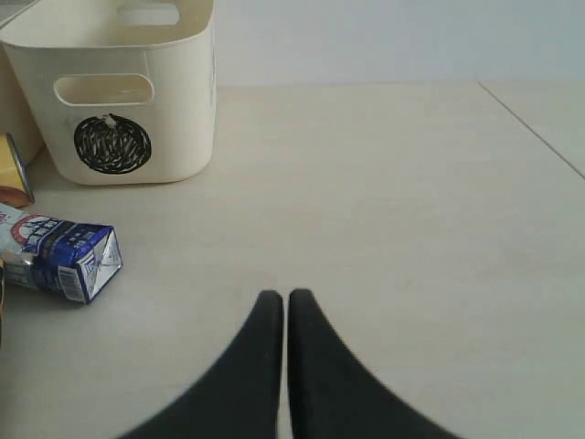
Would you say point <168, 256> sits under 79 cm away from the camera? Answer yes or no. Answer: yes
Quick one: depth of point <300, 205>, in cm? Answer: 44.0 cm
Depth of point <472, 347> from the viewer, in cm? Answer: 31.1 cm
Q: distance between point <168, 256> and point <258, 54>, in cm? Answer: 37.7 cm
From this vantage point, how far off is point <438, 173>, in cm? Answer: 48.9 cm
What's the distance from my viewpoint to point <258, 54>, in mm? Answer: 650 mm
